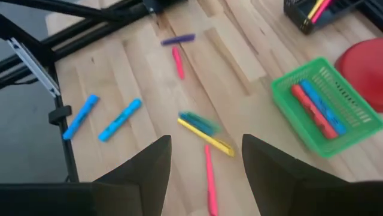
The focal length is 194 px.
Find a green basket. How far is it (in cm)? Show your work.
Position in the image: (344, 102)
Edges: (296, 69), (354, 145)
Size in pixels = sqrt((354 - 296)^2 + (145 - 69)^2) = 96 px
True size: about 15.4 cm
Distance from the camera = focal length * true size / size in pixels = 194 * 15.4 / 96 = 31.1 cm
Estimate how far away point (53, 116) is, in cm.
47.5
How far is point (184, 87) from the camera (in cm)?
44.6
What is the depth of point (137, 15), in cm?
52.6
